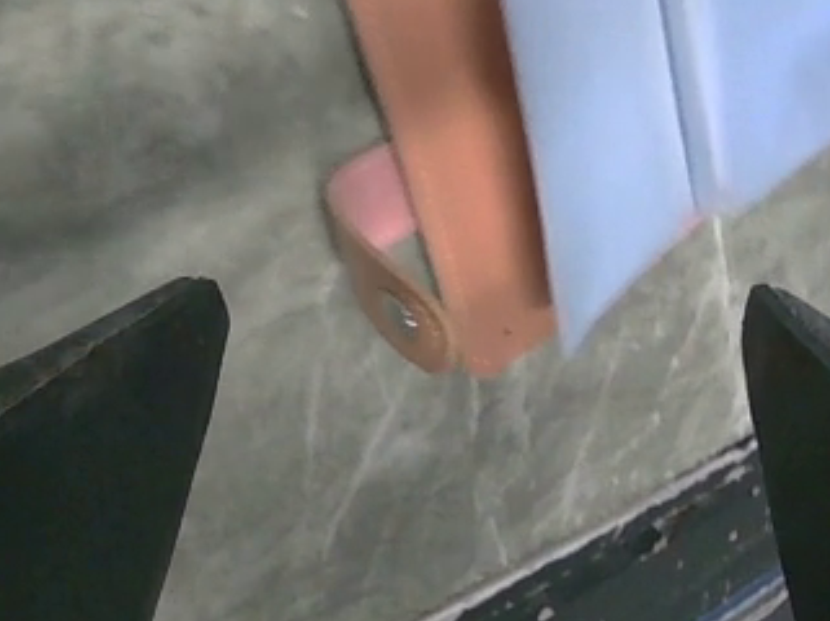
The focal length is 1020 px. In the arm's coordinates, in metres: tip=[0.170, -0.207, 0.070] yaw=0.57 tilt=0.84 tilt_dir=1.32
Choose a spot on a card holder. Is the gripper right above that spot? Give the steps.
Card holder: pixel (451, 182)
Where the gripper would land: (336, 203)
Error right in the image ≈ 0.027 m
Error up in the image ≈ -0.002 m
Image right, in the arm's axes = (cos(yaw), sin(yaw)) = (cos(0.57), sin(0.57)) = (0.842, 0.540)
Image up, in the arm's axes = (-sin(yaw), cos(yaw)) = (-0.540, 0.842)
Move = error right × image right + error up × image up = 0.027 × (0.842, 0.540) + (-0.002) × (-0.540, 0.842) = (0.024, 0.013) m
Target = tip + move = (0.170, -0.207) + (0.024, 0.013) = (0.194, -0.194) m
Distance to move = √(0.024² + 0.013²) = 0.027 m
Lined up (within 0.02 m)? 0.027 ≥ 0.02, so no
